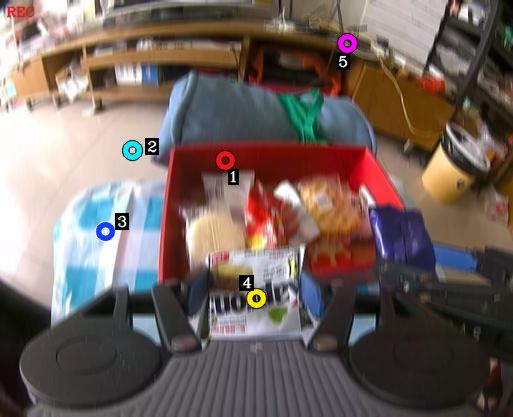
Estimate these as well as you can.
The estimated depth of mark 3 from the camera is 10.9 inches.
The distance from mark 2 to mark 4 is 32.1 inches.
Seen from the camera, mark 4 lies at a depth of 5.4 inches.
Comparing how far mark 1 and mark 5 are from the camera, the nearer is mark 1.
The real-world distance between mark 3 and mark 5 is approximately 34.7 inches.
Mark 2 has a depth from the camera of 29.7 inches.
